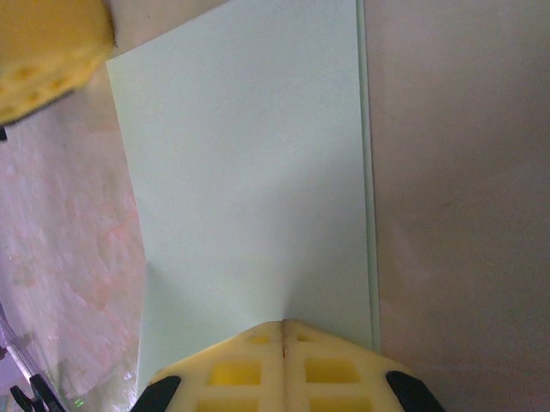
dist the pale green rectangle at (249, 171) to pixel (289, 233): 20mm.
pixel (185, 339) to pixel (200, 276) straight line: 38mm.
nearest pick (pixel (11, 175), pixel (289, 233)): Pixel (289, 233).
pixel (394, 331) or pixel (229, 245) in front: Pixel (394, 331).
